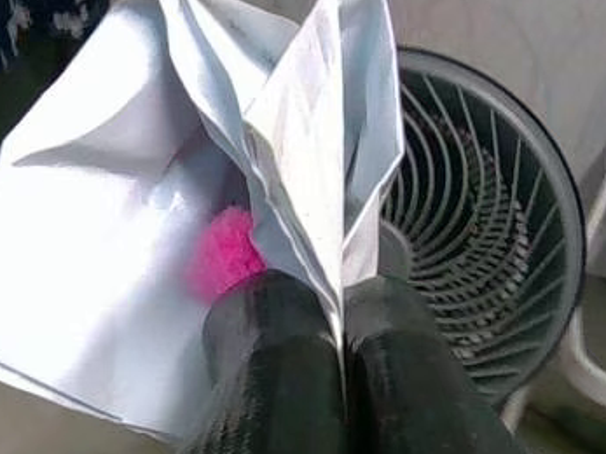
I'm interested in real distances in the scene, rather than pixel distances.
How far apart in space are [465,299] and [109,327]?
387 mm

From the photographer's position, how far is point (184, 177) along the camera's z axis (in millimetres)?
120

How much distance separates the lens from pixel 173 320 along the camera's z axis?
0.373 ft

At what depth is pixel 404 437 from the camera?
6.2 centimetres

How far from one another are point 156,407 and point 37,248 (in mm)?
30

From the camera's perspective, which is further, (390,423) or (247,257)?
(247,257)

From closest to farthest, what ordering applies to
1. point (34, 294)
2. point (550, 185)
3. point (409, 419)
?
point (409, 419), point (34, 294), point (550, 185)

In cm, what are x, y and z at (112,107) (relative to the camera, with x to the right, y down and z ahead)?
(-2.9, -1.8, 10.9)

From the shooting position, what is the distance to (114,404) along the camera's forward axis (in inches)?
4.21

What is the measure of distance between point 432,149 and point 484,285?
0.094 m

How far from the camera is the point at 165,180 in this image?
119mm

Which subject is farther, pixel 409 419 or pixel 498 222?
pixel 498 222

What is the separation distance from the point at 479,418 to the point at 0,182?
3.01 inches

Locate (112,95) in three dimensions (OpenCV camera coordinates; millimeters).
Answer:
(-30, -20, 110)

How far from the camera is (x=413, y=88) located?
447 mm

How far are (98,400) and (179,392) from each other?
12 millimetres

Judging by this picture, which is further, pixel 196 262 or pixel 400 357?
pixel 196 262

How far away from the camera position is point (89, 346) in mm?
107

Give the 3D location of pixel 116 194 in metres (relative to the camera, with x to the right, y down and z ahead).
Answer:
(-0.031, -0.005, 0.115)

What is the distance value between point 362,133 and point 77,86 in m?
0.045

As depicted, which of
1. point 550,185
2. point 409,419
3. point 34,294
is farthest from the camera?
point 550,185

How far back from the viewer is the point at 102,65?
0.111 m

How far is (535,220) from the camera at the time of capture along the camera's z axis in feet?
1.472
